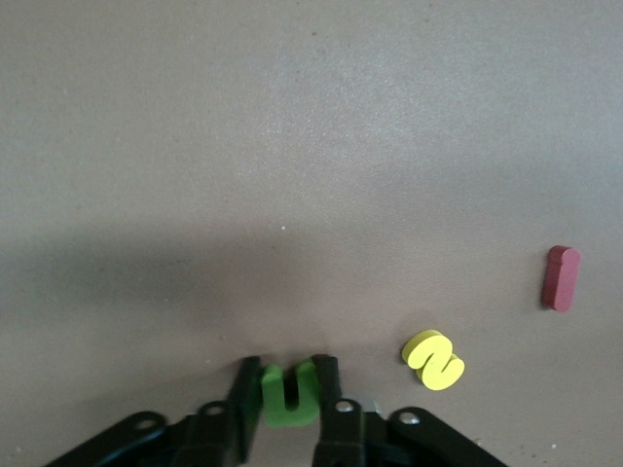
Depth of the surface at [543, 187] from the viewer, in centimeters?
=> 16.1 cm
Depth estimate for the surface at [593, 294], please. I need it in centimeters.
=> 17.1 cm
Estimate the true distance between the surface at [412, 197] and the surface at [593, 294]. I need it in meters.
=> 0.099 m
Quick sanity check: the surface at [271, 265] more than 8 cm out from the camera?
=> yes
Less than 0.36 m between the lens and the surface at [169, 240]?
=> yes
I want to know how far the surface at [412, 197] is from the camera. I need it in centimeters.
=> 15.5 cm
